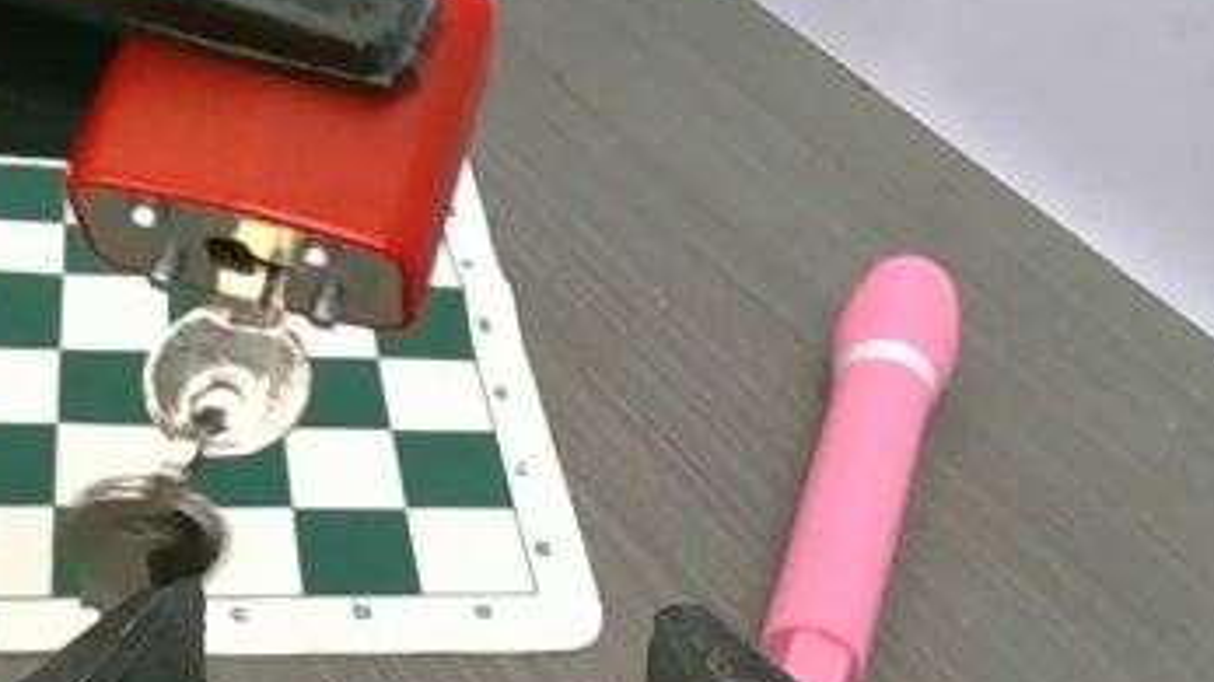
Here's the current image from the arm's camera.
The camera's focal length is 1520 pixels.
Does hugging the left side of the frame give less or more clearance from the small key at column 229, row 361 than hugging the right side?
less
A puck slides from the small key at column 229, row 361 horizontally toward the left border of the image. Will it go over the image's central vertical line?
no
